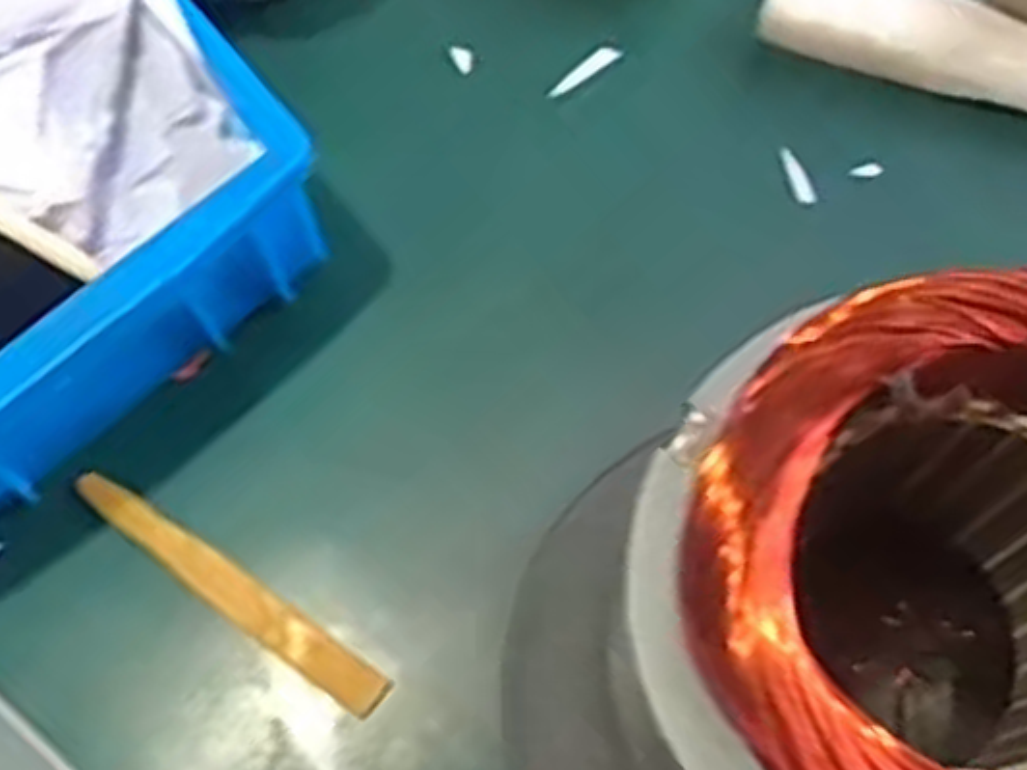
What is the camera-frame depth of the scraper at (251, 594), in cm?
47.1
